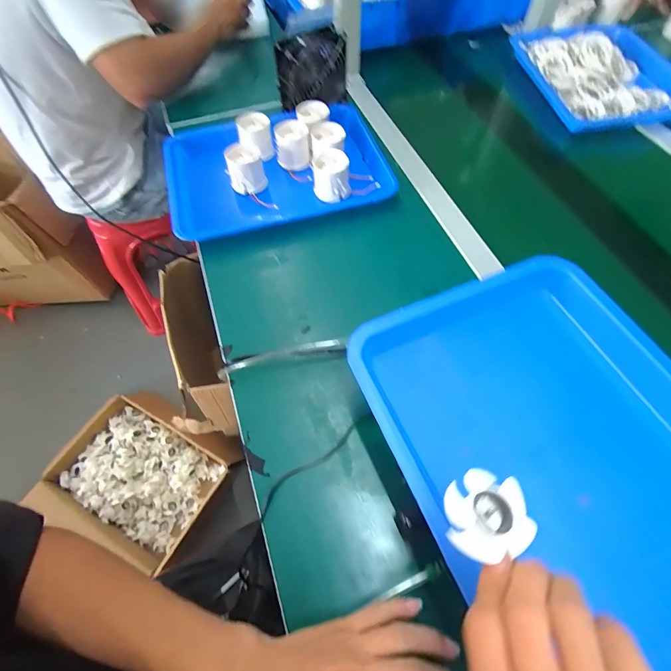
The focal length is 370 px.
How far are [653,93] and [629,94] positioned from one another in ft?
0.184

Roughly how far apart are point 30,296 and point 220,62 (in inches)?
42.29

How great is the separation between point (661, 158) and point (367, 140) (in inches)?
31.46

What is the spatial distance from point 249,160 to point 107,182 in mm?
484

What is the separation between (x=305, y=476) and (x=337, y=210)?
380 millimetres

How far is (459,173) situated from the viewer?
1444 millimetres

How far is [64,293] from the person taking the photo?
4.211 ft

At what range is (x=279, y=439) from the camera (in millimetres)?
404

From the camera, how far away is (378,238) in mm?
574

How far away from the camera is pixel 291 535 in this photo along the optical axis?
1.158 ft

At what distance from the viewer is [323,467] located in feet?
1.273

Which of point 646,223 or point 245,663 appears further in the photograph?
point 646,223

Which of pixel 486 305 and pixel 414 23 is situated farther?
pixel 414 23

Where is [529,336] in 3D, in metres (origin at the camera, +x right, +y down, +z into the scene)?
(0.205, 0.001, 0.392)

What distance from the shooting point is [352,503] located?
0.368 meters

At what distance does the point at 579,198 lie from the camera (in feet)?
3.515

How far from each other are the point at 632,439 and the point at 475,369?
0.156 meters

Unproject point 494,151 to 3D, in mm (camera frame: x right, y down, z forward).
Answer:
(481, -555, 1123)

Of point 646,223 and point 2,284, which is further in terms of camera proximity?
point 2,284

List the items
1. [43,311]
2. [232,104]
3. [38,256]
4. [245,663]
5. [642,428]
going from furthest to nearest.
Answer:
[43,311] > [38,256] > [232,104] > [642,428] > [245,663]

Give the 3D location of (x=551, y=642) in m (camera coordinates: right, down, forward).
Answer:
(0.089, 0.127, 0.153)

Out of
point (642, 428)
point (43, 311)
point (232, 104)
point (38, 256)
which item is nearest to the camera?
point (642, 428)

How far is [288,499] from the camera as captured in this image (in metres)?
0.369
